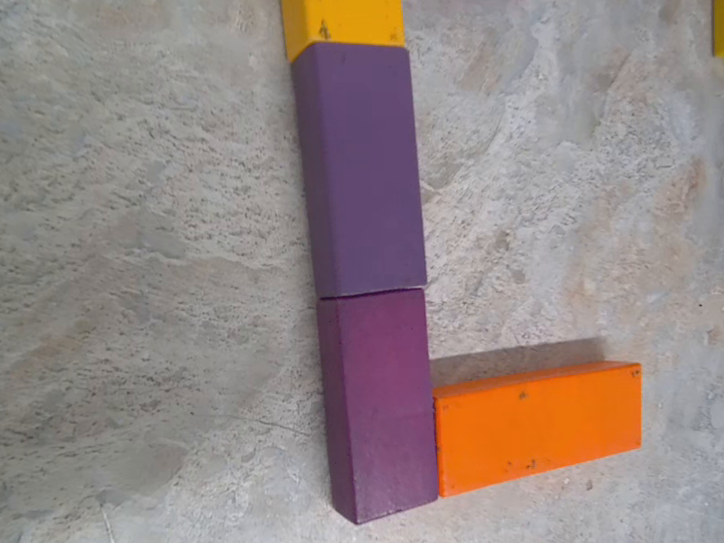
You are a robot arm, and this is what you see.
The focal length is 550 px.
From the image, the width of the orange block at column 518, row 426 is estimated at 3.0 centimetres.
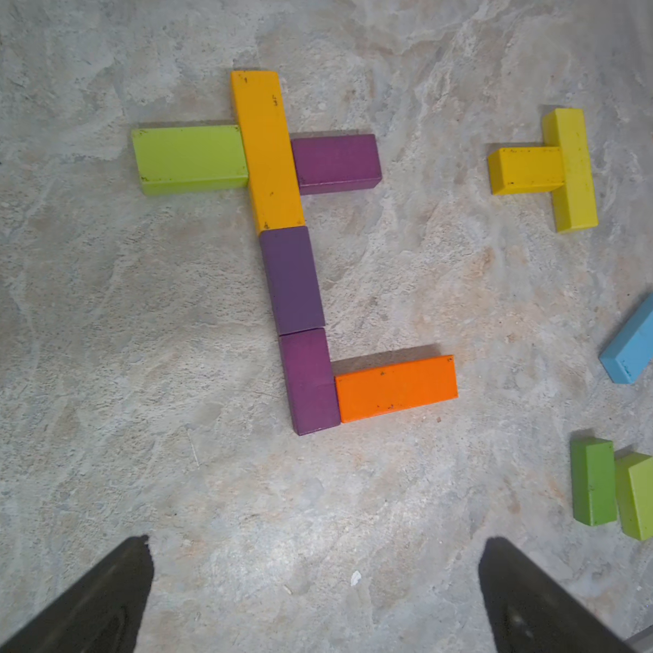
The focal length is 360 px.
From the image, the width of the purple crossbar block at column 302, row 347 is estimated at 2.9 centimetres.
